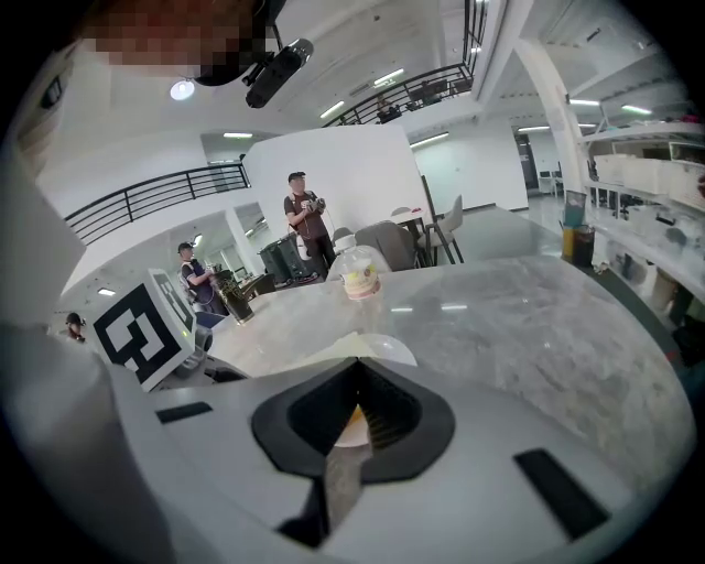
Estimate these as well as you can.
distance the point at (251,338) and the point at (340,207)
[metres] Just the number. 3.005
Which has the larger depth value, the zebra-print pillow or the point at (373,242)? not found
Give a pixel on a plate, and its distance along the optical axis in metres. (393,351), 0.201 metres
